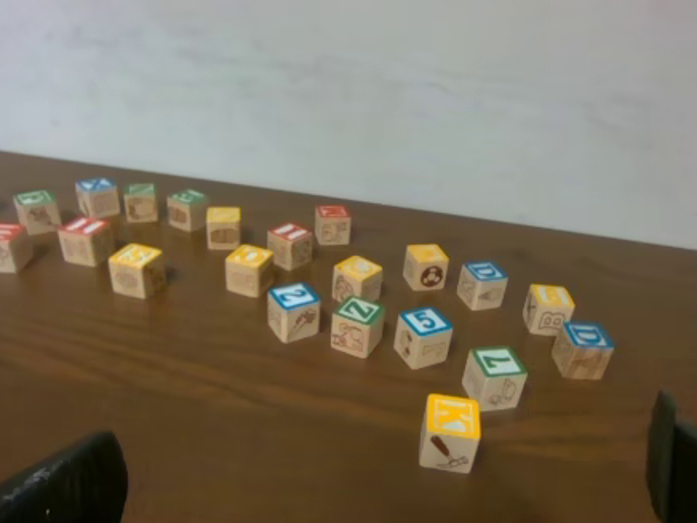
Is the gripper going to be short of the yellow block at [454, 421] even after moving 9 centimeters in the direction it points?
(a) No
(b) Yes

b

what sideways move puts the gripper in line with the yellow block at [454, 421]?
(a) left by 4.2 centimeters
(b) right by 4.2 centimeters

b

